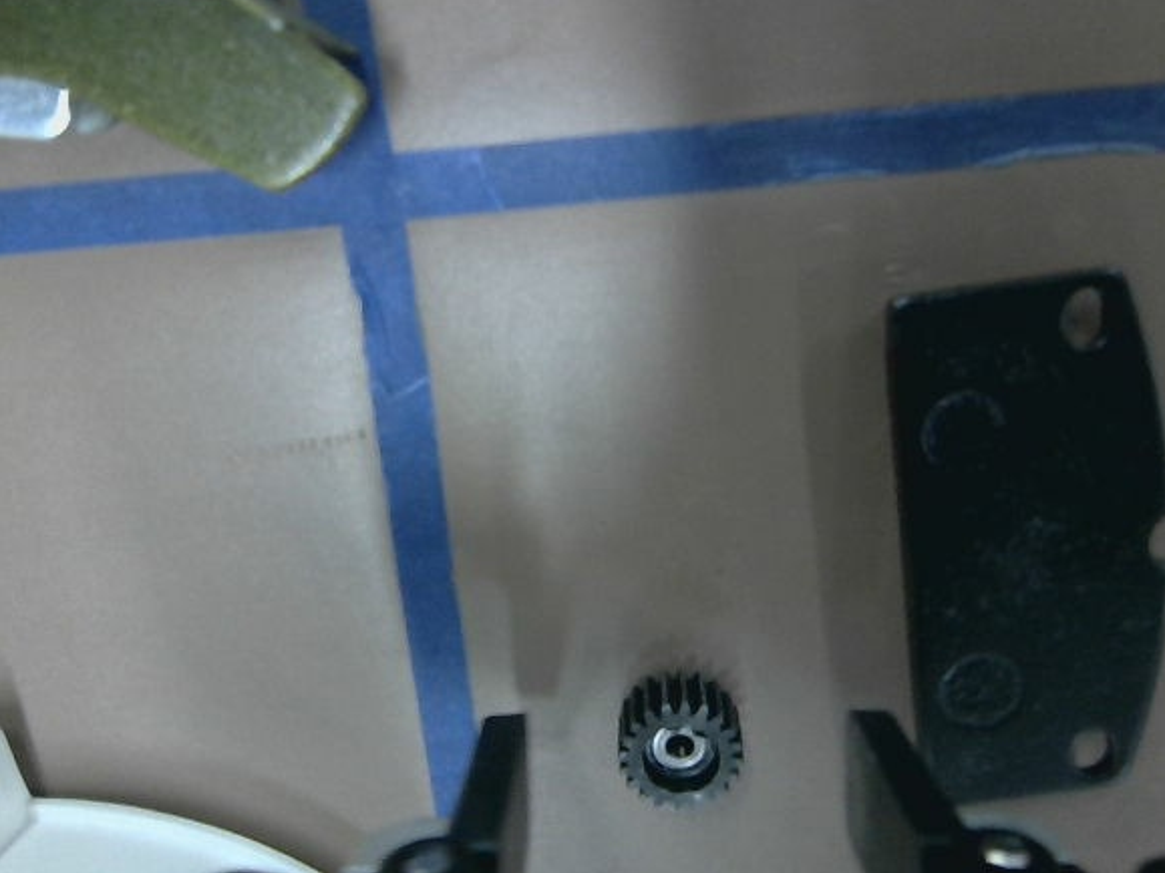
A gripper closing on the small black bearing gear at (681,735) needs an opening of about 2.1 centimetres.
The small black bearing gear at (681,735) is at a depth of 16.2 centimetres.
